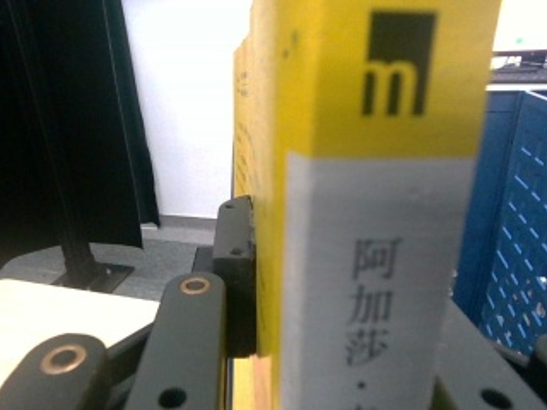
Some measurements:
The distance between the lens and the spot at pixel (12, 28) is 116.9 centimetres.
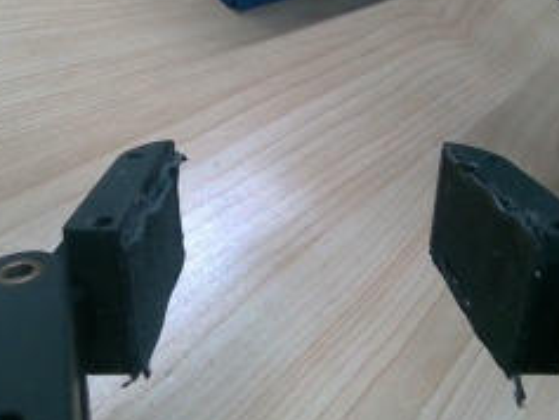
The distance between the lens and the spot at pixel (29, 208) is 16.4 centimetres.
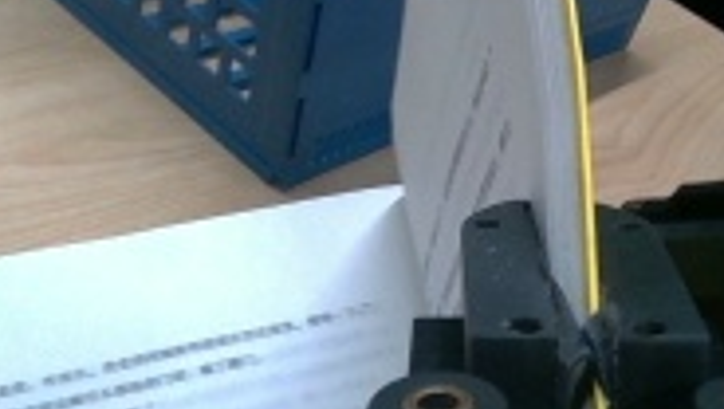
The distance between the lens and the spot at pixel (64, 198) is 29.6 centimetres.
